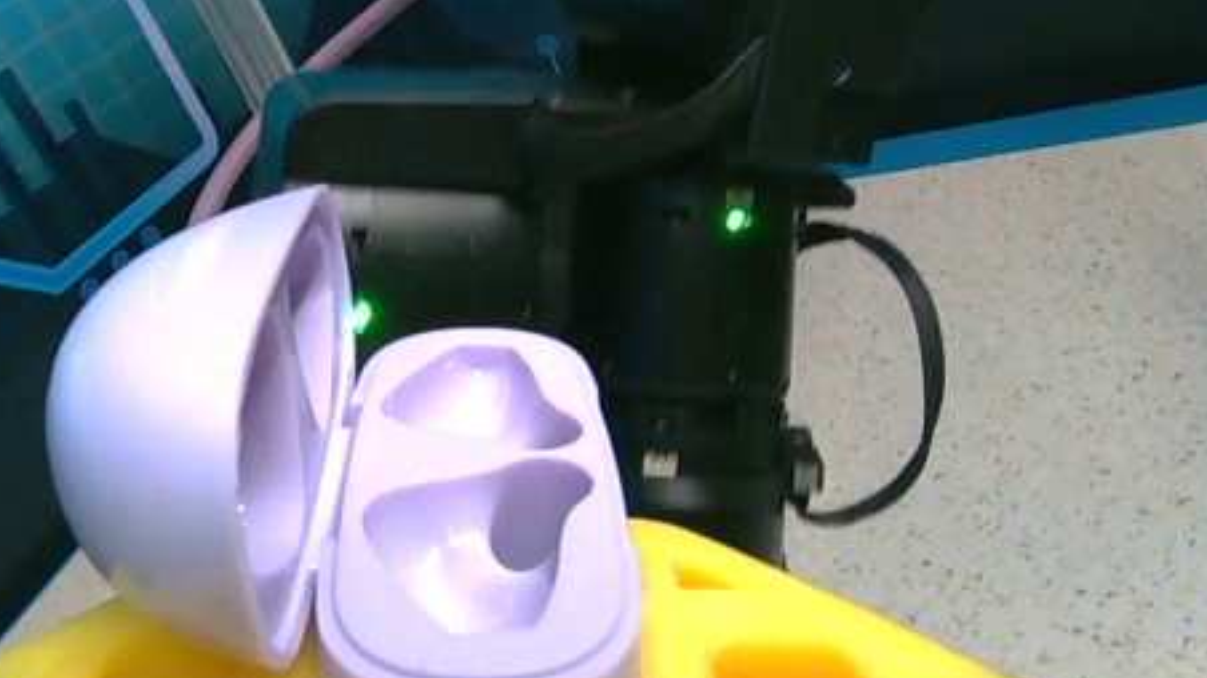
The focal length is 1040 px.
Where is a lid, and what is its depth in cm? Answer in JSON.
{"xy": [198, 385], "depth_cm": 5.8}
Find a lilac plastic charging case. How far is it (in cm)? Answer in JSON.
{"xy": [431, 500], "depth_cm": 7.1}
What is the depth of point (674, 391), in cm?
21.9
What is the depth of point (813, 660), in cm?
6.7
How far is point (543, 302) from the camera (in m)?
0.21
